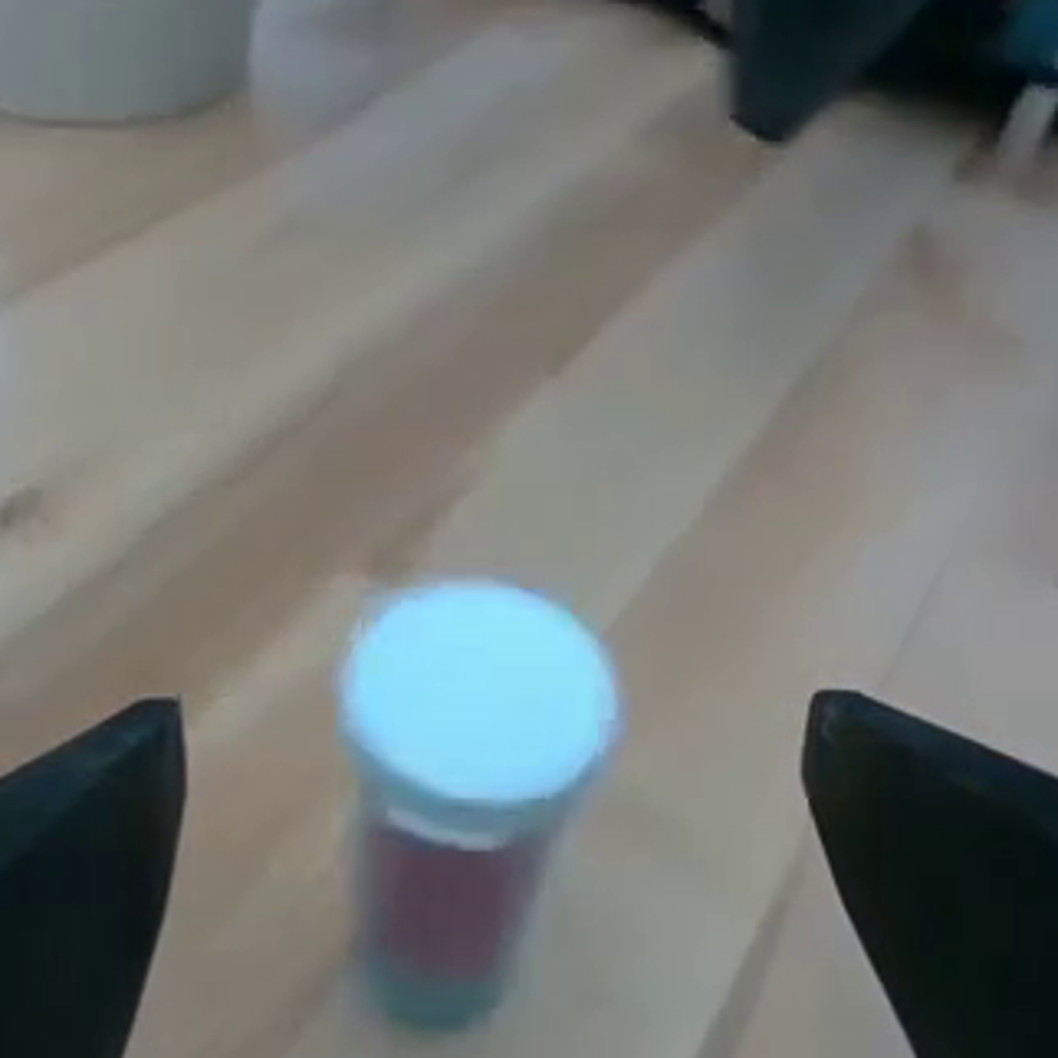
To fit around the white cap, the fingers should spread 3 centimeters.
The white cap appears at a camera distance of 10 centimeters.
